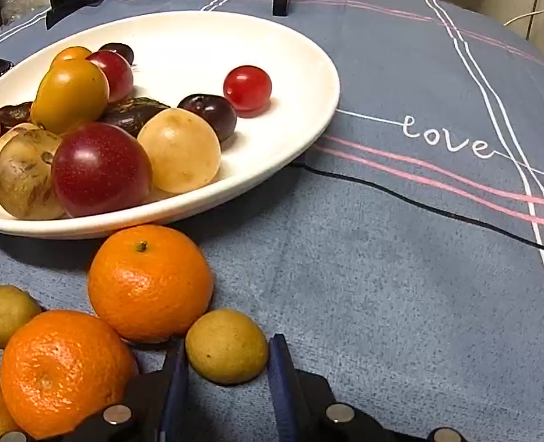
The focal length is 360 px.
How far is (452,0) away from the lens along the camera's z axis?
2.733 feet

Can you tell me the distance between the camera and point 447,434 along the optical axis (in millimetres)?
64

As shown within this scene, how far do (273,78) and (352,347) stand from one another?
0.183 metres

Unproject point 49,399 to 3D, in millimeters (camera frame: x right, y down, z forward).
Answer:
(-59, 48, 74)

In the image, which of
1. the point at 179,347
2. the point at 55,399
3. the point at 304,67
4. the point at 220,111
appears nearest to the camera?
the point at 55,399

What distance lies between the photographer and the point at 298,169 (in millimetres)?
186

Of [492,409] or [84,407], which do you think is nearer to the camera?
[84,407]

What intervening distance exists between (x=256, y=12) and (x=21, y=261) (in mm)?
392

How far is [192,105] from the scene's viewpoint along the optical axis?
0.560 feet

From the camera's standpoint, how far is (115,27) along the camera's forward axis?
268 millimetres

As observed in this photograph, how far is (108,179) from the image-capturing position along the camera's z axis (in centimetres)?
11.8

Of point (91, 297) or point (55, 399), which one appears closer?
point (55, 399)

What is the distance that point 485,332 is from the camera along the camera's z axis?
0.128m

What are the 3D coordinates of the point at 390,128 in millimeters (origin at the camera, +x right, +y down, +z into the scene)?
(77, -60, 218)

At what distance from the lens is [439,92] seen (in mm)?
256

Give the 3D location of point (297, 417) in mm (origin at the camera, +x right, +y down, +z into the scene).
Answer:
(7, 45, 75)

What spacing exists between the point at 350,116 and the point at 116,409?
210 millimetres

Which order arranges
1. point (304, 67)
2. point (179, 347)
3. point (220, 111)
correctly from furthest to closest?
point (304, 67) > point (220, 111) > point (179, 347)

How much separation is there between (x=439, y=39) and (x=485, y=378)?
0.364m

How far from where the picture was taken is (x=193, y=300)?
10.9 cm

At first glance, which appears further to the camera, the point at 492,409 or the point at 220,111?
the point at 220,111

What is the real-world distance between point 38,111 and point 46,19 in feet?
1.389

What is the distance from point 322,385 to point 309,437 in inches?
0.81
